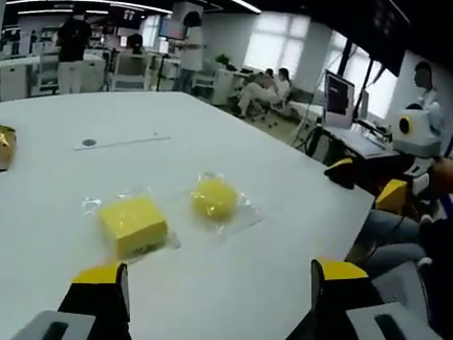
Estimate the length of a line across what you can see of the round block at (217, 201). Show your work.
Actual size ≈ 8.8 cm
Edges: (194, 190), (235, 210)
Size in pixels = √((235 − 194)² + (210 − 190)²) = 46 px
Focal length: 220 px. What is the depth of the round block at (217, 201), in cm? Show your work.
Depth = focal length × actual size / size in pixels = 220 × 8.8 / 46 = 42.1 cm
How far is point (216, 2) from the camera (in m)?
5.17
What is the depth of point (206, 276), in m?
0.28
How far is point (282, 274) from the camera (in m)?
0.31
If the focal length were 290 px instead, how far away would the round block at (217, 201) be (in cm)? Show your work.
Depth = focal length × actual size / size in pixels = 290 × 8.8 / 46 = 55.5 cm
